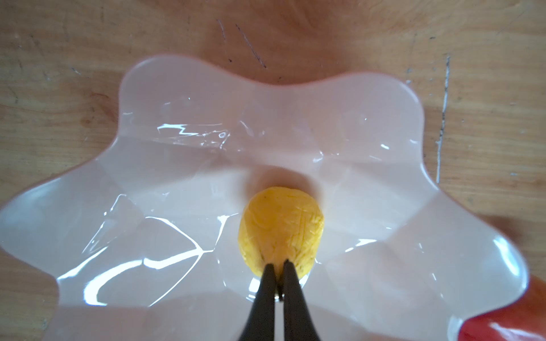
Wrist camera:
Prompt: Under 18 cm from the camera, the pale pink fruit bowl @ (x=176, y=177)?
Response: Yes.

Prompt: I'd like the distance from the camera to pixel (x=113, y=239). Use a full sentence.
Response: The estimated depth of pixel (x=113, y=239) from the camera is 11.7 cm.

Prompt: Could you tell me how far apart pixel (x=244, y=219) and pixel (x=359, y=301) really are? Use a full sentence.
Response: As the crow flies, pixel (x=244, y=219) to pixel (x=359, y=301) is 10.4 cm.

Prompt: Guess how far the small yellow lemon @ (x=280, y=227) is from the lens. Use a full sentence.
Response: Looking through the camera, the small yellow lemon @ (x=280, y=227) is about 10.2 cm away.

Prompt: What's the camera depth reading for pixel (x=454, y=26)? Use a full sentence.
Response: From where the picture was taken, pixel (x=454, y=26) is about 12.9 cm away.

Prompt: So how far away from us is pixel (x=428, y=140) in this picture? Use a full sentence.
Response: The camera is separated from pixel (x=428, y=140) by 14.2 cm.

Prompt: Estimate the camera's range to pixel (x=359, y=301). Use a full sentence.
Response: The estimated depth of pixel (x=359, y=301) from the camera is 13.8 cm.

